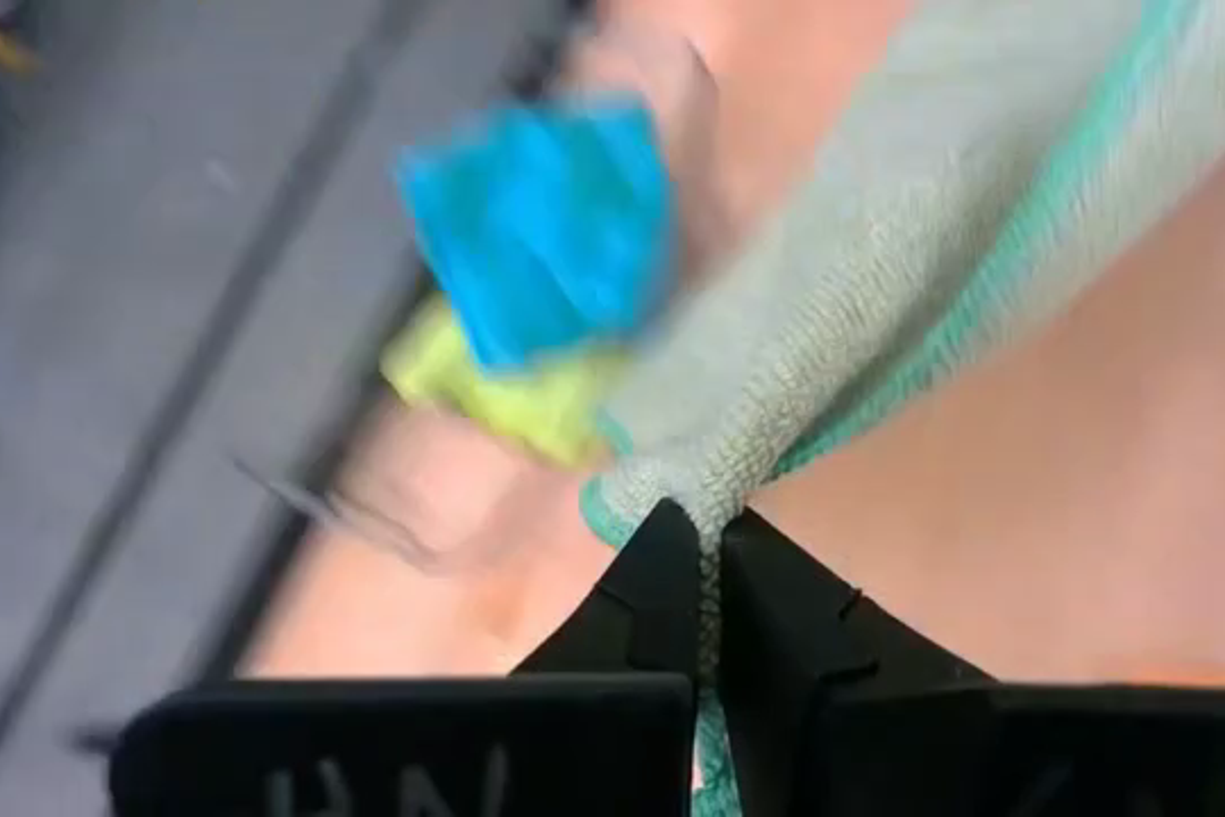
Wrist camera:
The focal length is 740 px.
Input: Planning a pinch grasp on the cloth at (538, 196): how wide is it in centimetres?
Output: 13.7cm
